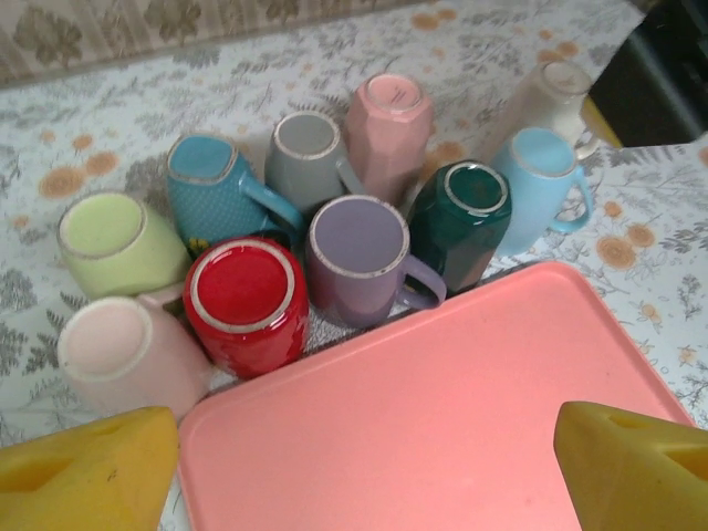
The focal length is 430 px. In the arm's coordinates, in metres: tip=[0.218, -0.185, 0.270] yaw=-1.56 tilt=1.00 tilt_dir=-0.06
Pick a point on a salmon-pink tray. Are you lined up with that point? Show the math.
Salmon-pink tray: at (414, 426)
Going straight down, the gripper lands at: (331, 494)
Gap right in the image ≈ 0.064 m
Gap up in the image ≈ 0.047 m
Image right, in the arm's axes = (cos(yaw), sin(yaw)) = (cos(-1.56), sin(-1.56)) = (0.011, -1.000)
Image up, in the arm's axes = (-sin(yaw), cos(yaw)) = (1.000, 0.011)
Move = gap right * image right + gap up * image up = 0.064 * (0.011, -1.000) + 0.047 * (1.000, 0.011) = (0.048, -0.063) m
New position = tip + move = (0.218, -0.185) + (0.048, -0.063) = (0.266, -0.248) m
Distance to move = sqrt(0.048^2 + (-0.063)^2) = 0.079 m
Lined up (within 0.02 m)? 0.079 >= 0.02, so no
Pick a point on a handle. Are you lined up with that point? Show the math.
Handle: at (416, 270)
Going straight down, the gripper lands at: (331, 494)
Gap right in the image ≈ 0.060 m
Gap up in the image ≈ 0.148 m
Image right, in the arm's axes = (cos(yaw), sin(yaw)) = (cos(-1.56), sin(-1.56)) = (0.011, -1.000)
Image up, in the arm's axes = (-sin(yaw), cos(yaw)) = (1.000, 0.011)
Move = gap right * image right + gap up * image up = 0.060 * (0.011, -1.000) + 0.148 * (1.000, 0.011) = (0.149, -0.058) m
New position = tip + move = (0.218, -0.185) + (0.149, -0.058) = (0.367, -0.243) m
Distance to move = sqrt(0.149^2 + (-0.058)^2) = 0.160 m
Lined up (within 0.02 m)? 0.160 >= 0.02, so no
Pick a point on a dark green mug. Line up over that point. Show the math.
Dark green mug: at (460, 210)
Going straight down, the gripper lands at: (331, 494)
Gap right in the image ≈ 0.085 m
Gap up in the image ≈ 0.173 m
Image right, in the arm's axes = (cos(yaw), sin(yaw)) = (cos(-1.56), sin(-1.56)) = (0.011, -1.000)
Image up, in the arm's axes = (-sin(yaw), cos(yaw)) = (1.000, 0.011)
Move = gap right * image right + gap up * image up = 0.085 * (0.011, -1.000) + 0.173 * (1.000, 0.011) = (0.174, -0.083) m
New position = tip + move = (0.218, -0.185) + (0.174, -0.083) = (0.392, -0.268) m
Distance to move = sqrt(0.174^2 + (-0.083)^2) = 0.193 m
Lined up to begin with (within 0.02 m)? 0.193 >= 0.02, so no
